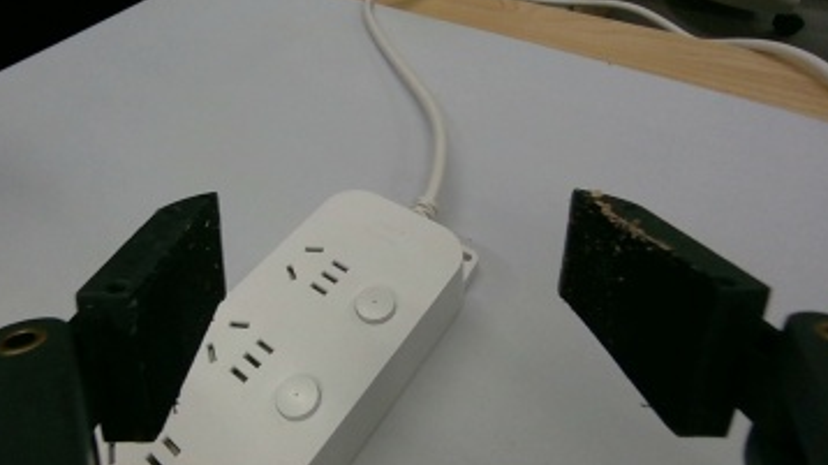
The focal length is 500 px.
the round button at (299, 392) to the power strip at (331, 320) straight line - 3 centimeters
